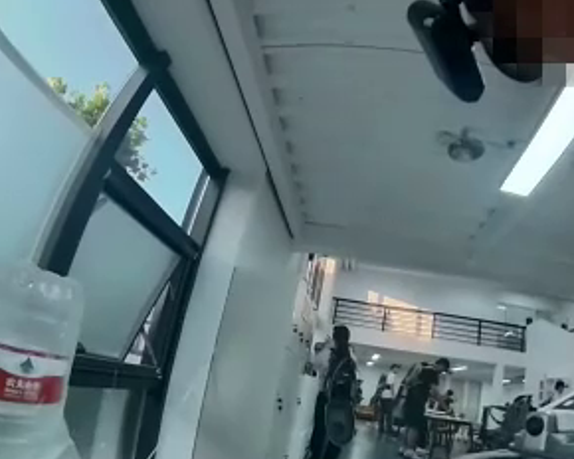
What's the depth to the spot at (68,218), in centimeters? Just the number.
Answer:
105.7
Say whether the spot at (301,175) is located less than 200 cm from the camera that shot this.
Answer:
no
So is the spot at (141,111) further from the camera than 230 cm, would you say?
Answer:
no
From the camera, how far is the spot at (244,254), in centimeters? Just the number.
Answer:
210.6
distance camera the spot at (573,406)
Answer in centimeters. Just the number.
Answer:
15.7
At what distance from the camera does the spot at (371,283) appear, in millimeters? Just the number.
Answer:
4419
